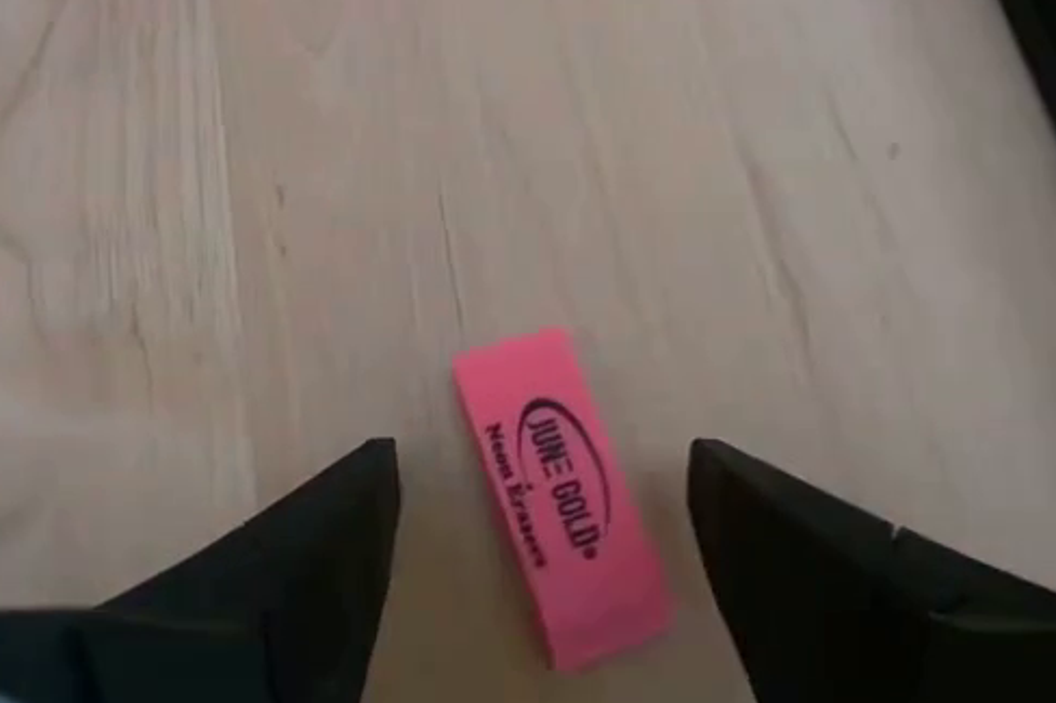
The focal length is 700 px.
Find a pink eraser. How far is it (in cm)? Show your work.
Location: (583, 546)
Edge pixels: (512, 341), (619, 650)
Apparent span = √((619 - 512)² + (650 - 341)²) = 327 px
Physical span ≈ 4.8 cm
Depth = focal length · physical span / apparent span = 700 · 4.8 / 327 = 10.3 cm
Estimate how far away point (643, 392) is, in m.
0.117
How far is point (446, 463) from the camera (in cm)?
11.1
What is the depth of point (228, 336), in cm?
11.4
